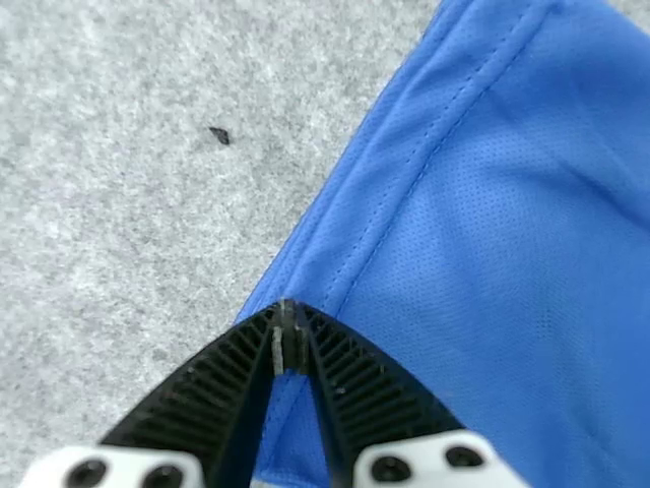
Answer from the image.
What's the depth of pixel 194,472 in this frame? Use a full sentence. Answer: The z-distance from the camera to pixel 194,472 is 7.1 centimeters.
From the camera's point of view, is the blue shirt at 509,203 more than 20 centimeters away? Answer: Nope
Pixel 296,342 and pixel 595,441: which one is nearer to the camera? Use a full sentence. Answer: In the depth comparison of pixel 296,342 and pixel 595,441, the closer one is pixel 296,342.
How far back from the lens is pixel 498,171? Use a full sentence. Answer: The picture puts pixel 498,171 at a depth of 12.4 centimeters.
How far is pixel 282,164 from where the picture was taken? Use a full sentence. Answer: In this image, the depth of pixel 282,164 is roughly 13.2 centimeters.
What's the range from the camera to pixel 149,70? Use a full sentence. Answer: Measured from the camera, pixel 149,70 is 12.8 centimeters away.
Compute the depth of pixel 252,68 in camera coordinates. Use a full sentence. Answer: Looking through the camera, pixel 252,68 is about 12.8 centimeters away.
How distant is the blue shirt at 509,203 from pixel 149,70? Use a full sentence. Answer: Pixel 149,70 and the blue shirt at 509,203 are 10.5 centimeters apart.
